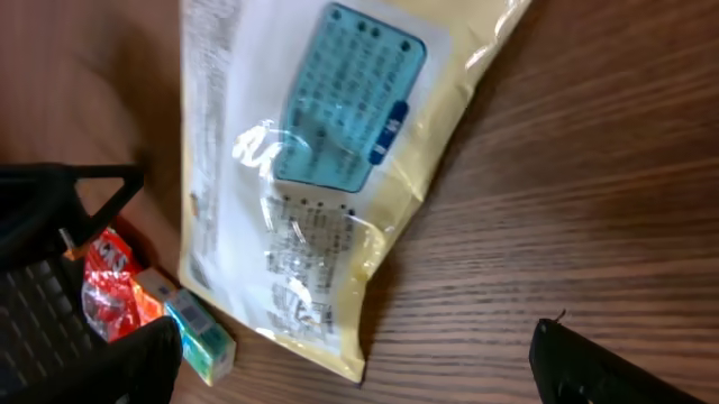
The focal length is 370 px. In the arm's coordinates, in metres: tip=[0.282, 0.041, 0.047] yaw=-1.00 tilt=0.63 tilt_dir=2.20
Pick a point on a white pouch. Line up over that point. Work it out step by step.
White pouch: at (330, 83)
Going straight down, the gripper lands at: (449, 237)
Gap right in the image ≈ -0.035 m
Gap up in the image ≈ 0.056 m
Image right, in the arm's axes = (cos(yaw), sin(yaw)) = (cos(-1.00), sin(-1.00)) = (0.540, -0.841)
Image up, in the arm's axes = (-sin(yaw), cos(yaw)) = (0.841, 0.540)
Move = gap right × image right + gap up × image up = -0.035 × (0.540, -0.841) + 0.056 × (0.841, 0.540) = (0.028, 0.060) m
Target = tip + move = (0.282, 0.041) + (0.028, 0.060) = (0.310, 0.101) m
Distance to move = √(0.028² + 0.060²) = 0.066 m
Already lined up (within 0.02 m)? 0.066 ≥ 0.02, so no
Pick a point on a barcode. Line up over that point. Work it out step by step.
Barcode: at (193, 315)
Going straight down, the gripper lands at: (449, 237)
Gap right in the image ≈ -0.212 m
Gap up in the image ≈ -0.156 m
Image right, in the arm's axes = (cos(yaw), sin(yaw)) = (cos(-1.00), sin(-1.00)) = (0.540, -0.841)
Image up, in the arm's axes = (-sin(yaw), cos(yaw)) = (0.841, 0.540)
Move = gap right × image right + gap up × image up = -0.212 × (0.540, -0.841) + (-0.156) × (0.841, 0.540) = (-0.246, 0.094) m
Target = tip + move = (0.282, 0.041) + (-0.246, 0.094) = (0.036, 0.135) m
Distance to move = √((-0.246)² + 0.094²) = 0.263 m
Already lined up (within 0.02 m)? 0.263 ≥ 0.02, so no
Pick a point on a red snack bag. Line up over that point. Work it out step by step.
Red snack bag: at (110, 264)
Going straight down, the gripper lands at: (449, 237)
Gap right in the image ≈ -0.344 m
Gap up in the image ≈ -0.152 m
Image right, in the arm's axes = (cos(yaw), sin(yaw)) = (cos(-1.00), sin(-1.00)) = (0.540, -0.841)
Image up, in the arm's axes = (-sin(yaw), cos(yaw)) = (0.841, 0.540)
Move = gap right × image right + gap up × image up = -0.344 × (0.540, -0.841) + (-0.152) × (0.841, 0.540) = (-0.314, 0.207) m
Target = tip + move = (0.282, 0.041) + (-0.314, 0.207) = (-0.032, 0.248) m
Distance to move = √((-0.314)² + 0.207²) = 0.376 m
Already lined up (within 0.02 m)? 0.376 ≥ 0.02, so no
